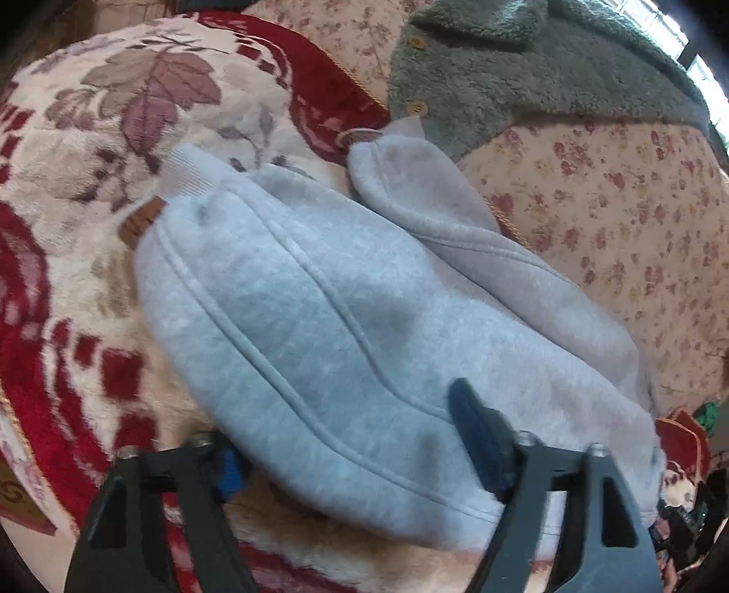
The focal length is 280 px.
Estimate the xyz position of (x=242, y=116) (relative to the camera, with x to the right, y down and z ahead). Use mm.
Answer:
(-122, -193, 216)

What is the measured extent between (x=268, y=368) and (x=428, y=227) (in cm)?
16.7

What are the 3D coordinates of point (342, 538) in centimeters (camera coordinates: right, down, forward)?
(-0.9, 10.6, 9.5)

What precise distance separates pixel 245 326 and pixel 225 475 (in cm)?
5.4

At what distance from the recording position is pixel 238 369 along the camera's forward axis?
9.2cm

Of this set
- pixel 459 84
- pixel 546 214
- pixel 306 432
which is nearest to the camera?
pixel 306 432

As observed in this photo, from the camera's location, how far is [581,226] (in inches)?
11.64

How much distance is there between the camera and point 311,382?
0.103m

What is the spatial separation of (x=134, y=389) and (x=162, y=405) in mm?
18

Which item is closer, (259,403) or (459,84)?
(259,403)

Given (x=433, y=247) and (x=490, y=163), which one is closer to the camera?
(x=433, y=247)

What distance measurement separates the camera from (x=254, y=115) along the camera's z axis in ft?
0.744

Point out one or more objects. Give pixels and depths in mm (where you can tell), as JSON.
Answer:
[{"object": "plush red-and-cream blanket", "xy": [82, 255]}, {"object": "grey fleece jacket", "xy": [524, 73]}, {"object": "grey pants", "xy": [319, 319], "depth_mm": 113}, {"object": "floral quilt", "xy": [638, 219]}, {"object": "brown label", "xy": [141, 221]}]

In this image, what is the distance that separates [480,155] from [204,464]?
0.399 meters

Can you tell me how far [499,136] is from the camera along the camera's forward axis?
0.960ft

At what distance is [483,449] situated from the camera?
82 mm

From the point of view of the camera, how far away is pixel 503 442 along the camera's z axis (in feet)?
0.244

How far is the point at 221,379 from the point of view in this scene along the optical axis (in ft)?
0.290
